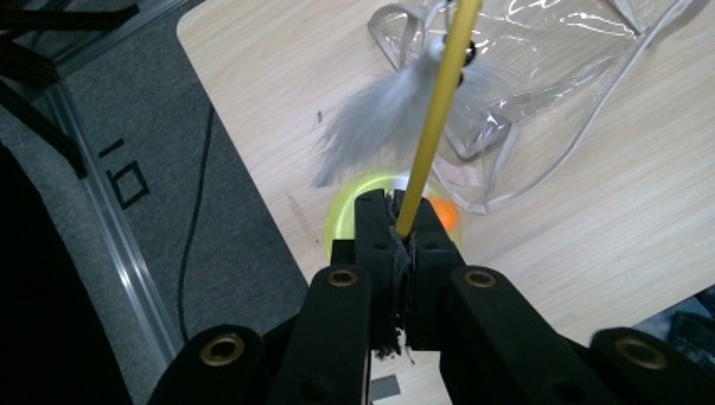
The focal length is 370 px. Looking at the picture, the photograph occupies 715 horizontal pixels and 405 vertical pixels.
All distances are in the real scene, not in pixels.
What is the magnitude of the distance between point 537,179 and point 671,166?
0.466ft

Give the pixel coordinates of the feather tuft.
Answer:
[380, 115]

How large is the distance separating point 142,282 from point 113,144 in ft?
1.507

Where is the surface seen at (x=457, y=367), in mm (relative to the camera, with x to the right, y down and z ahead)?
(20, 33, 73)

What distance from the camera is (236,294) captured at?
1099 mm

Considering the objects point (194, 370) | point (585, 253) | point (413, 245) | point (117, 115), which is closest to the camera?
point (194, 370)

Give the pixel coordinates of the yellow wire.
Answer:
(427, 134)

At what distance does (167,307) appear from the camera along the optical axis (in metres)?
1.121

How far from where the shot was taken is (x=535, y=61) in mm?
423

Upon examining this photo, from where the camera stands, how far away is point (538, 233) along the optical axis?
0.410m

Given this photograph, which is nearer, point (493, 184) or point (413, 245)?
point (413, 245)

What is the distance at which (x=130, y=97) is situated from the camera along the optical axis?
1.189m

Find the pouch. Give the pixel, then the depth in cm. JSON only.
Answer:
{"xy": [557, 93], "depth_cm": 41.7}

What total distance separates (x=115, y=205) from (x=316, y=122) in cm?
102.5

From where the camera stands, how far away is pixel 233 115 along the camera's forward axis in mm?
464

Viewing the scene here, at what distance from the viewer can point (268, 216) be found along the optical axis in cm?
110.3

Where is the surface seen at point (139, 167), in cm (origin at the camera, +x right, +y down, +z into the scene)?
(-70.0, -11.2, 116.6)

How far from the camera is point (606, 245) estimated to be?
0.400 meters

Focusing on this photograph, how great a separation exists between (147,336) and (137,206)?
405 millimetres

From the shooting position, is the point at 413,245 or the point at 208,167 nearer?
the point at 413,245
